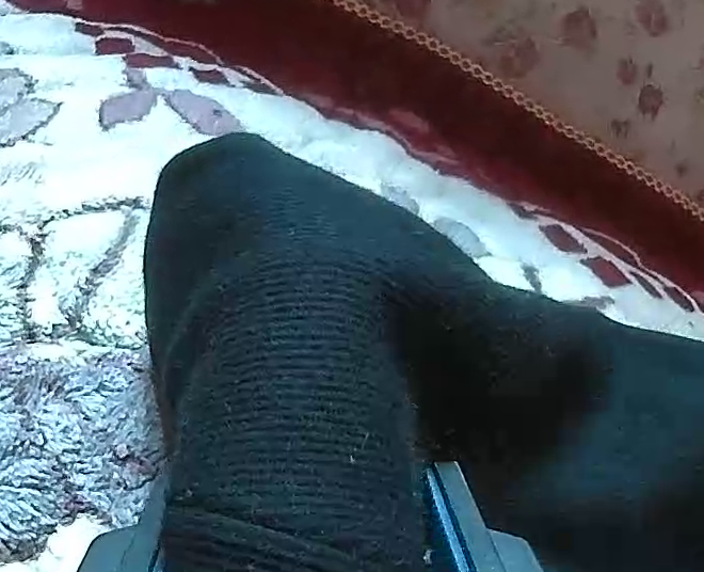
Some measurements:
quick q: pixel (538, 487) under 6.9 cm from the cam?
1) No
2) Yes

1

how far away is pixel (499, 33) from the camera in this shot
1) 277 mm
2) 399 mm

2

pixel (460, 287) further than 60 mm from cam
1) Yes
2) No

1

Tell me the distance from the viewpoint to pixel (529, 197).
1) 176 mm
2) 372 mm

2

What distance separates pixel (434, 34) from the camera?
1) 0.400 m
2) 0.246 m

1

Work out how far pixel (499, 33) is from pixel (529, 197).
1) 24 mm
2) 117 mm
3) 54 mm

2

